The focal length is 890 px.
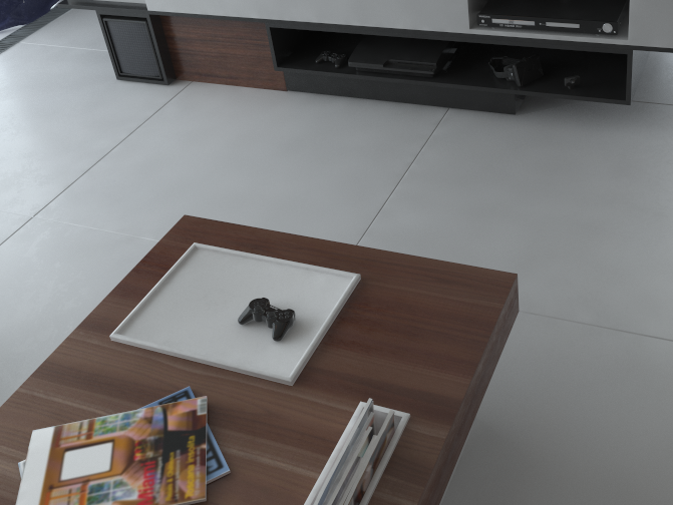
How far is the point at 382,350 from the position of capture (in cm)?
165

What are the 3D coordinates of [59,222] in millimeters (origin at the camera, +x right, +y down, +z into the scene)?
(-847, -94, 2768)

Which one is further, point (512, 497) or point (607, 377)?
point (607, 377)

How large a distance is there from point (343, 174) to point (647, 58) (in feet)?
3.54

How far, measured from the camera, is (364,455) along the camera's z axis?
142 centimetres

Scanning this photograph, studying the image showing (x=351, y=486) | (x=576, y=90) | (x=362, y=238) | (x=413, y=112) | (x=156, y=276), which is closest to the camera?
(x=351, y=486)

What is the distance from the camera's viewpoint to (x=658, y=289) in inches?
84.9

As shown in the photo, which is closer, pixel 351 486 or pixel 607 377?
pixel 351 486

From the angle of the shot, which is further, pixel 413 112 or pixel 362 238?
pixel 413 112

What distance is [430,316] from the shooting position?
170 cm

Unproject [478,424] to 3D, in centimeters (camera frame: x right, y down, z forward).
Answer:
(30, 36, 192)

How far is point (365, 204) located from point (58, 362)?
3.64 feet

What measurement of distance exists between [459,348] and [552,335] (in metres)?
0.54

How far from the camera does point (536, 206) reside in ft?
8.15

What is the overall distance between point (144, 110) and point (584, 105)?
5.20ft

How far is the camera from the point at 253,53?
3205 millimetres

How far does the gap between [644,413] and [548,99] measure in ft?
4.48

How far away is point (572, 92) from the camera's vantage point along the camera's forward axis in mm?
2700

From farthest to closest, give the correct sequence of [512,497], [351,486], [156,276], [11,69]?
1. [11,69]
2. [156,276]
3. [512,497]
4. [351,486]

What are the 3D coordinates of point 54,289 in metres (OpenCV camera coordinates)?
(-0.78, 0.10, 2.51)

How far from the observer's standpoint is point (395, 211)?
256 centimetres

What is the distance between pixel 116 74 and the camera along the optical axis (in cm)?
350

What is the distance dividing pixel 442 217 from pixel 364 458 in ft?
3.93
